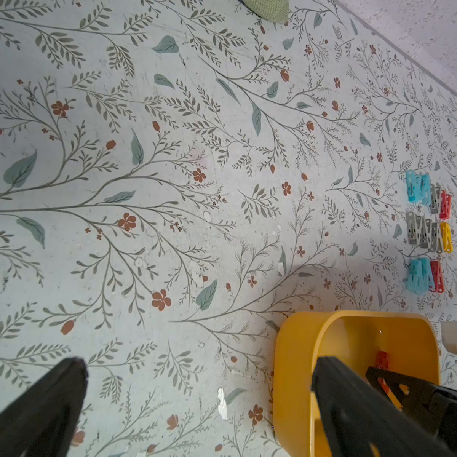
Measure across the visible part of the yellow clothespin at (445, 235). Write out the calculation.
Actual size ≈ 6.1 cm
Endpoints: (444, 222), (448, 252)
Size in the image = √((448 − 444)² + (252 − 222)²) = 30 px
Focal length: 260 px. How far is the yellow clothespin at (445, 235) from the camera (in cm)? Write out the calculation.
Distance = focal length × actual size / size in the image = 260 × 6.1 / 30 = 52.9 cm
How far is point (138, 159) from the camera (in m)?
0.252
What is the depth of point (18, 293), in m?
0.198
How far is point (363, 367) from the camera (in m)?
0.378
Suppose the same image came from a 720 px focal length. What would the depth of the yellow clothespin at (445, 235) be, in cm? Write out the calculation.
Distance = focal length × actual size / size in the image = 720 × 6.1 / 30 = 146.4 cm
